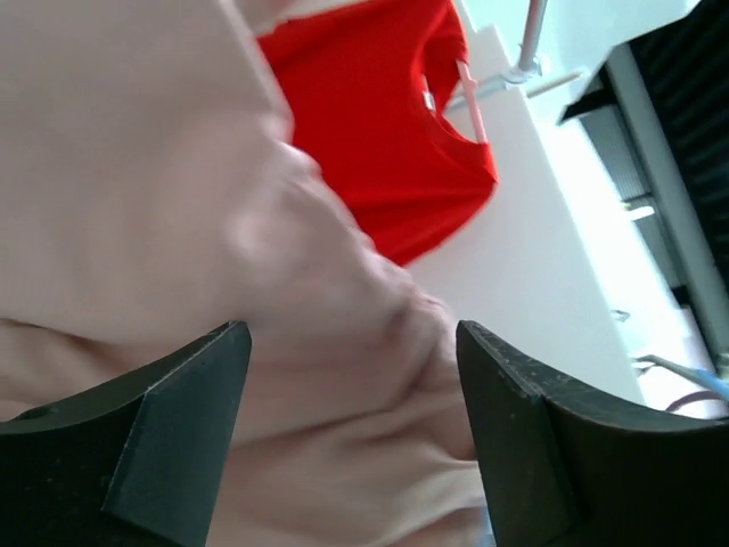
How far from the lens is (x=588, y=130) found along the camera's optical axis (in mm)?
3612

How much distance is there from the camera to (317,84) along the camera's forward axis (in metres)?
0.651

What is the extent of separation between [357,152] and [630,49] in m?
3.892

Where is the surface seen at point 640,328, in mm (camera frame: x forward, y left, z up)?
(1858, -1148, -205)

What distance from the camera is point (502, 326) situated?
0.778 m

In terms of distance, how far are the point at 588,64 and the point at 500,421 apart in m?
1.647

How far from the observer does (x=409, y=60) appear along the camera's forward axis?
0.608 m

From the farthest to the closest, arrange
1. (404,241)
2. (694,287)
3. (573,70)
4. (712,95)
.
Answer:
(694,287), (712,95), (573,70), (404,241)

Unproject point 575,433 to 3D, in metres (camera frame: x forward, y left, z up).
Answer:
(0.065, -0.030, -0.022)

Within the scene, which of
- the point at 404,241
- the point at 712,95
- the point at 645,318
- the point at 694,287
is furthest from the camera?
the point at 694,287

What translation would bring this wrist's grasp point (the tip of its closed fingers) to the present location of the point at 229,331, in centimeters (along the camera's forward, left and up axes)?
(-1.9, 3.5, 0.1)

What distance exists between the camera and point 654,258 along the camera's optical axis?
3552mm

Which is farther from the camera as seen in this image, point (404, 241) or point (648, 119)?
point (648, 119)

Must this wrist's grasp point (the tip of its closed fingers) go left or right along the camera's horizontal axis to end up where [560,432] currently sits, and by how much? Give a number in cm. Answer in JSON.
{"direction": "right", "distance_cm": 3.6}

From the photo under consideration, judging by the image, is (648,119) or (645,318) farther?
(648,119)

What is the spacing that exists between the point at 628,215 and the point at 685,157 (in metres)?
2.050

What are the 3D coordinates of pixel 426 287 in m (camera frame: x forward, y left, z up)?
(0.807, -0.106, -0.014)

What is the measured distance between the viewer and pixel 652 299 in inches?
73.08

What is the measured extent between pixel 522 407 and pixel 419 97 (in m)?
0.588

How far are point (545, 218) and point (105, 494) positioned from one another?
785mm

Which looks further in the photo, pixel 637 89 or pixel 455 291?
pixel 637 89

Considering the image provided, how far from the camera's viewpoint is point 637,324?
186.0 centimetres

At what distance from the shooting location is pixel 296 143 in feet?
2.145

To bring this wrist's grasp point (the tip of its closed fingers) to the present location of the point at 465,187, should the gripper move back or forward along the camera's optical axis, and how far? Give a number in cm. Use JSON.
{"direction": "forward", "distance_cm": 43.6}

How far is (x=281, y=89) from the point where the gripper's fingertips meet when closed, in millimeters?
611

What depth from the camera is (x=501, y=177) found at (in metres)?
0.767

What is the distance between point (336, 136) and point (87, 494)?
0.619 metres
